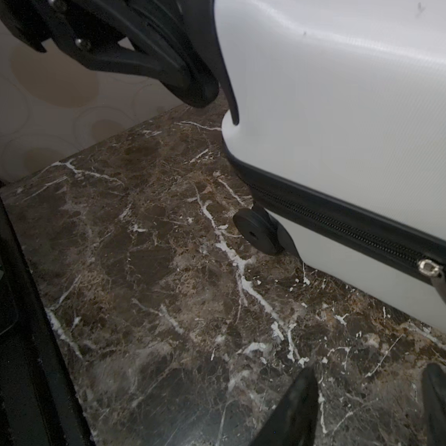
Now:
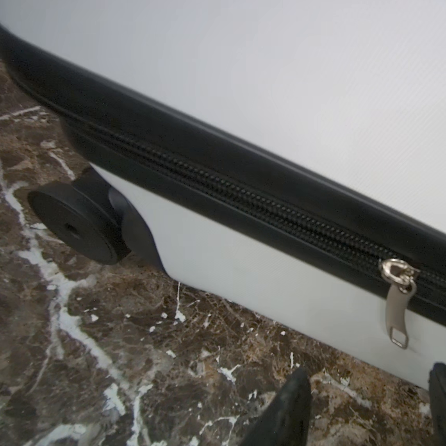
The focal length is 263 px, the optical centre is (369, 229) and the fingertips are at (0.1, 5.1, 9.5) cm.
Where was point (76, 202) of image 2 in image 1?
[255, 220]
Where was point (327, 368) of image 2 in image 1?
[412, 319]
